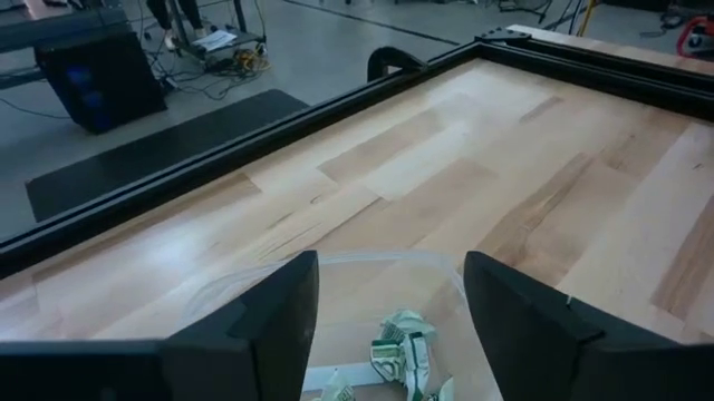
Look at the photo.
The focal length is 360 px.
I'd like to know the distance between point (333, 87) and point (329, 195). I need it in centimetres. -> Around 244.3 centimetres.
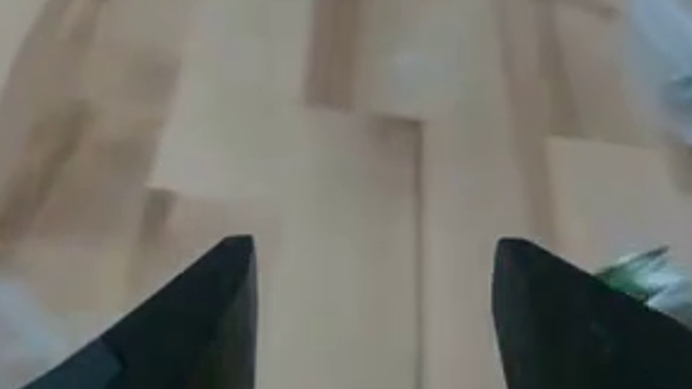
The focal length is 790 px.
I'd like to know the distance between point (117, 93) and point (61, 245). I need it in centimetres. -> Around 6.4 centimetres.
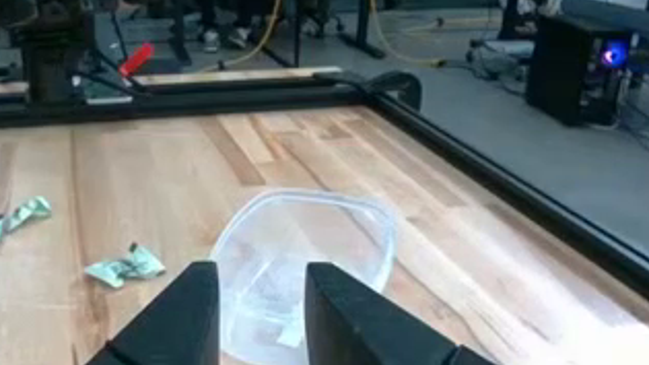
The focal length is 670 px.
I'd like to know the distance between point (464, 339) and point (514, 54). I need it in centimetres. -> Around 388.6 centimetres.
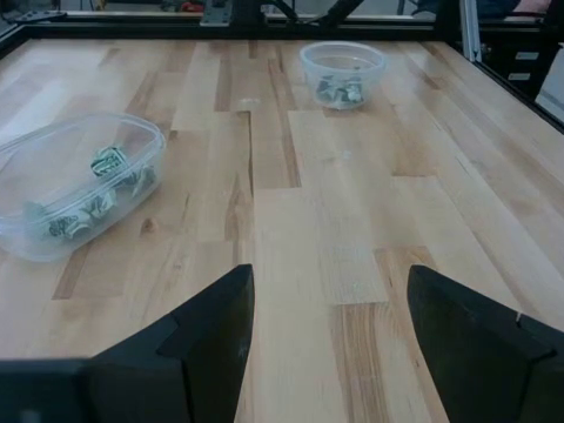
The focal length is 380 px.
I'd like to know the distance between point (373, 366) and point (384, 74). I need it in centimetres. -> Around 40.2 centimetres.
